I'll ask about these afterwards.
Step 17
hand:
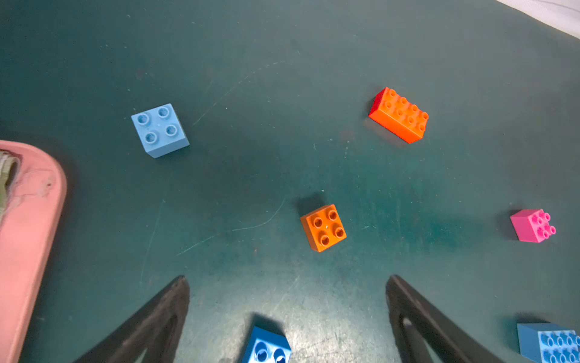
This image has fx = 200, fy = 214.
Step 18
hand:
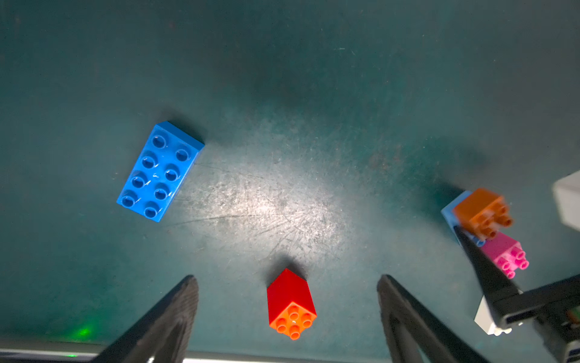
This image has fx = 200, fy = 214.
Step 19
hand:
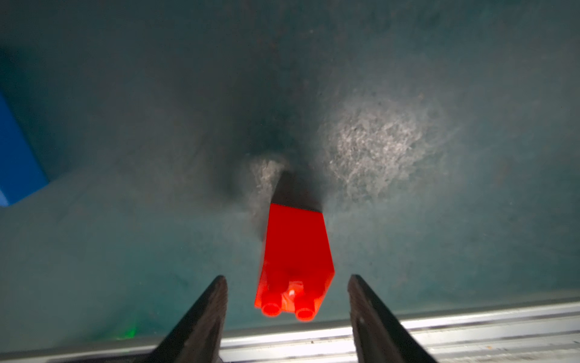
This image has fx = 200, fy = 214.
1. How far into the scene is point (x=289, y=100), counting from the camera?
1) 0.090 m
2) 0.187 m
1) 0.090 m
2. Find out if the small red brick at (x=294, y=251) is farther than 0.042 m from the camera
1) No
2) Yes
2) Yes
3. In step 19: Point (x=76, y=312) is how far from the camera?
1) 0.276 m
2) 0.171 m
2) 0.171 m
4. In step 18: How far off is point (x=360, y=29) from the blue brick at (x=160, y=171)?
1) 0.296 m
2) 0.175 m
2) 0.175 m
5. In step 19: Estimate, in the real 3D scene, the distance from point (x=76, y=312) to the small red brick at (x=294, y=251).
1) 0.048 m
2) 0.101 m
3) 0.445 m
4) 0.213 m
4) 0.213 m
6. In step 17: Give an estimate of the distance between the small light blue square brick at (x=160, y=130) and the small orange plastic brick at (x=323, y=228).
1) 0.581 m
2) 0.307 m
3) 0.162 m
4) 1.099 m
3) 0.162 m
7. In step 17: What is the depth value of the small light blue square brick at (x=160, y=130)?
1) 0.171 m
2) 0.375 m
1) 0.171 m
